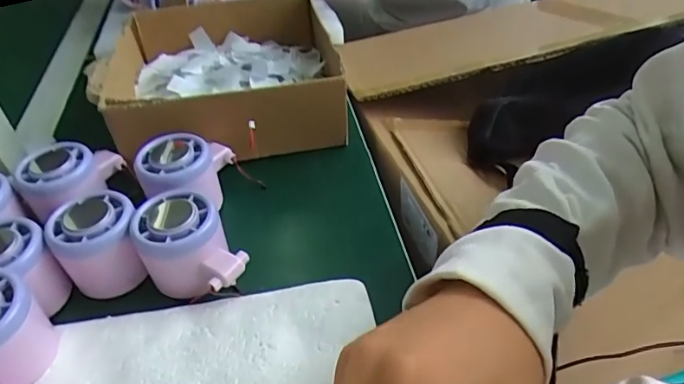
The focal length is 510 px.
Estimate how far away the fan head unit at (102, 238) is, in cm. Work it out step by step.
Edge pixels: (82, 197), (117, 297)
Physical span ≈ 7.2 cm
Span in the image = √((117 - 82)² + (297 - 197)²) = 106 px
Distance from the camera = focal length · physical span / span in the image = 510 · 7.2 / 106 = 34.6 cm
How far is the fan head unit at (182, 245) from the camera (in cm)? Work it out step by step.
Edge pixels: (154, 196), (219, 291)
Physical span ≈ 7.6 cm
Span in the image = √((219 - 154)² + (291 - 196)²) = 115 px
Distance from the camera = focal length · physical span / span in the image = 510 · 7.6 / 115 = 33.7 cm
